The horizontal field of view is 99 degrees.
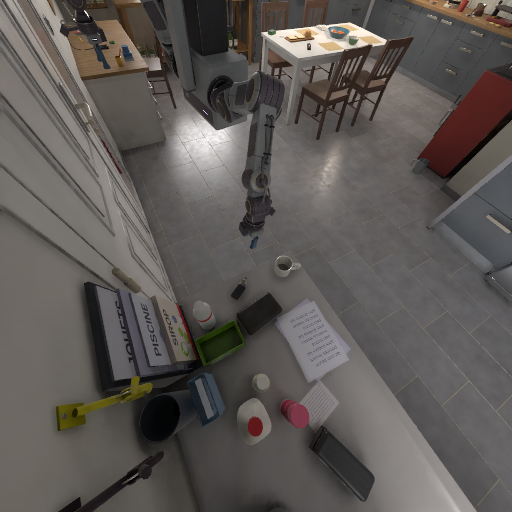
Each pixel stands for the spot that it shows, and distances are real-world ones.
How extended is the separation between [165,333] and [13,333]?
1.148 ft

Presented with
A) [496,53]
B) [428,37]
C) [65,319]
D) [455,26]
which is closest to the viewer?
[65,319]

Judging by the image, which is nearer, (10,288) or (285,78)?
(10,288)

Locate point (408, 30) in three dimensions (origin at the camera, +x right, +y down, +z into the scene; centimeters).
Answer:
(267.8, -396.0, 379.2)

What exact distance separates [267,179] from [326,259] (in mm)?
1550

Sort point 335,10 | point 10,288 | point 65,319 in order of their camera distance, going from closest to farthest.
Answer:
point 10,288 → point 65,319 → point 335,10

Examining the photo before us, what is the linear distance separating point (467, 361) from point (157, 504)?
7.053 feet

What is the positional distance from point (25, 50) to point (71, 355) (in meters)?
1.073

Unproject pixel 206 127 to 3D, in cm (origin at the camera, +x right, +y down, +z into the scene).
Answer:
(-67.1, -174.3, 292.9)

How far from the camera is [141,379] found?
0.451m

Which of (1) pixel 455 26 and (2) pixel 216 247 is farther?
(1) pixel 455 26

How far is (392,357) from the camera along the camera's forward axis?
1585 millimetres

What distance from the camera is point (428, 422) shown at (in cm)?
139.8

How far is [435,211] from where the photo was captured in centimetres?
236.2

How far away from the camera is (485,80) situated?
2.021m

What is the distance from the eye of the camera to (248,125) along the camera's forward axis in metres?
3.007

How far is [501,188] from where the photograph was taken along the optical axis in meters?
1.637

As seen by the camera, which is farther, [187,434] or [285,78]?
[285,78]

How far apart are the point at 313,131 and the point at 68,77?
265.6cm

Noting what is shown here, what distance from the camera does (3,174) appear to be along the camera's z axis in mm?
351

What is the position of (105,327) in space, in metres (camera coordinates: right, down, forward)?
(-0.295, 0.140, 0.423)

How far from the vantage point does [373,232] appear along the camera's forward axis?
2.167 m

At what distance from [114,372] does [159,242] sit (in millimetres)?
1739
